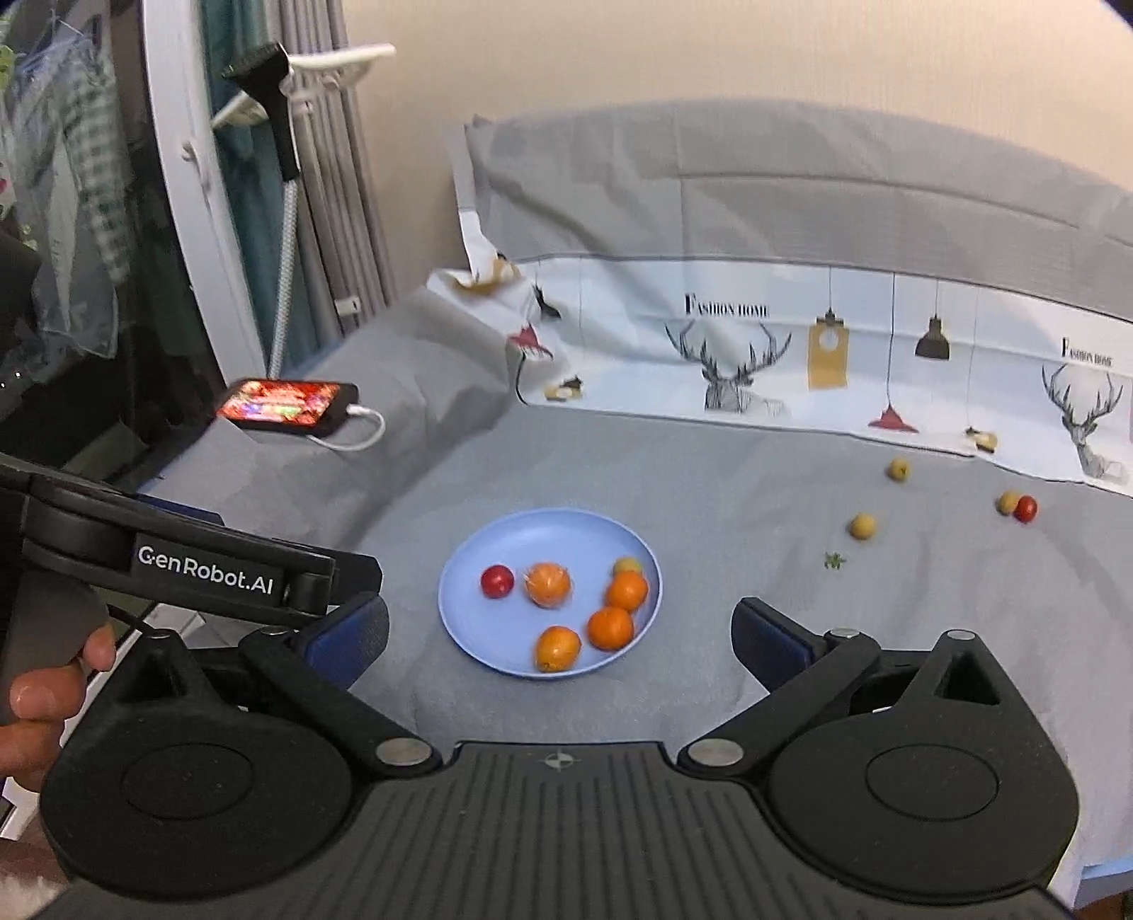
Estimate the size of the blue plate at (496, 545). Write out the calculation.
Actual size ~ 19.9 cm
Edges: (437, 594), (663, 594)
Apparent size = 663 - 437 = 226 px
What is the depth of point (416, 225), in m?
1.069
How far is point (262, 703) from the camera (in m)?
0.074
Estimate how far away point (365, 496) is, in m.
0.497
